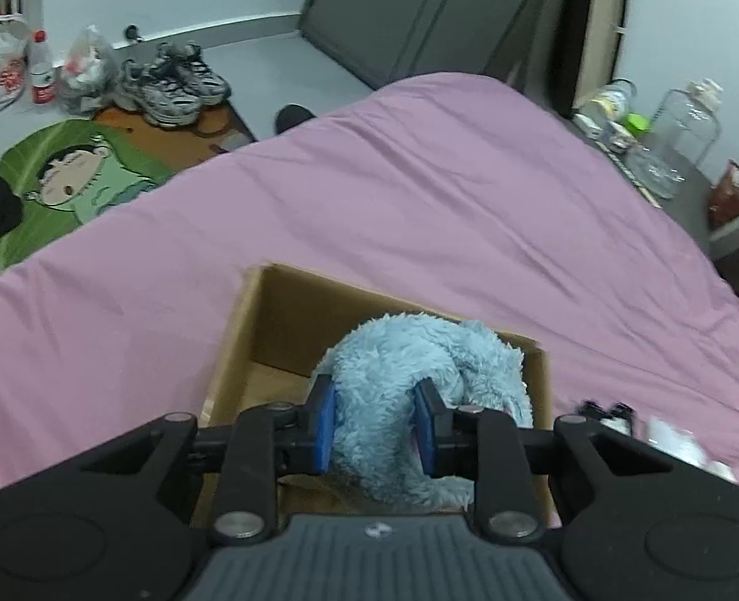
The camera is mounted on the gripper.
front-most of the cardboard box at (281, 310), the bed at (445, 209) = cardboard box
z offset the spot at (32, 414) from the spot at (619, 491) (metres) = 0.15
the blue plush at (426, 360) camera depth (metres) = 0.14
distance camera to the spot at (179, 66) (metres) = 0.96
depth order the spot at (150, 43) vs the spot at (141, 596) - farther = spot at (150, 43)
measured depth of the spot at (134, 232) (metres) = 0.30
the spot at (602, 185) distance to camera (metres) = 0.54
